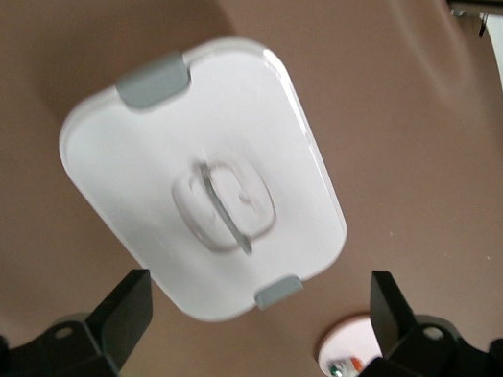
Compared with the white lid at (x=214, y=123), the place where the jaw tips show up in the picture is lower.
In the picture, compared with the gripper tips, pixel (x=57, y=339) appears lower.
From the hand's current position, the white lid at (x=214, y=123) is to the left.
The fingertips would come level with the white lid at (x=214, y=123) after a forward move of 214 mm.
